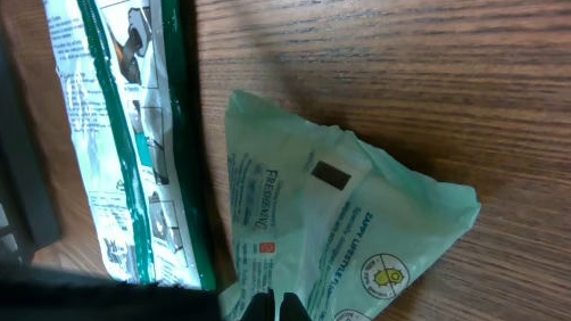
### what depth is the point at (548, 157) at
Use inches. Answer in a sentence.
The estimated depth of the point at (548, 157) from the camera is 3.7 inches.

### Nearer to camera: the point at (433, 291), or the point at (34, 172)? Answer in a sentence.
Measured from the camera, the closer of the point at (433, 291) and the point at (34, 172) is the point at (433, 291).

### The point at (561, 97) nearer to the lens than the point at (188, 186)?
Yes.

